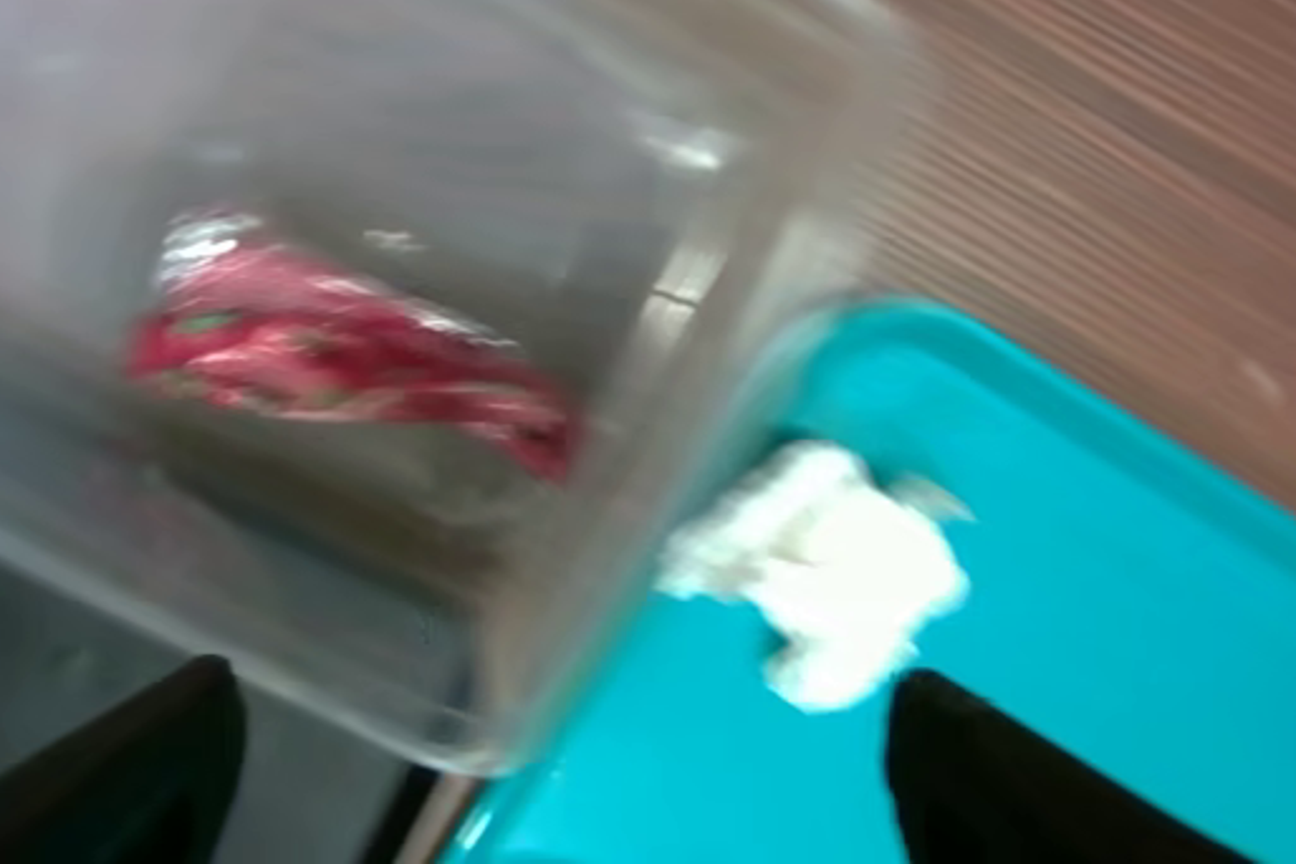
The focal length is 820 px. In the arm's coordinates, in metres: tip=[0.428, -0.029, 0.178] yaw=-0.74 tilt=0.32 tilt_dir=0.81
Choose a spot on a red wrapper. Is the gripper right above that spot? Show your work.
Red wrapper: at (281, 337)
Spot straight below the gripper: (561, 442)
Gap right in the picture ≈ -0.090 m
Gap up in the picture ≈ 0.035 m
Picture right, in the arm's axes = (cos(yaw), sin(yaw)) = (cos(-0.74), sin(-0.74)) = (0.738, -0.674)
Picture up, in the arm's axes = (-sin(yaw), cos(yaw)) = (0.674, 0.738)
Move = gap right * picture right + gap up * picture up = -0.090 * (0.738, -0.674) + 0.035 * (0.674, 0.738) = (-0.043, 0.086) m
New position = tip + move = (0.428, -0.029) + (-0.043, 0.086) = (0.385, 0.057) m
Distance to move = sqrt((-0.043)^2 + 0.086^2) = 0.096 m
Lined up (within 0.02 m)? 0.096 >= 0.02, so no
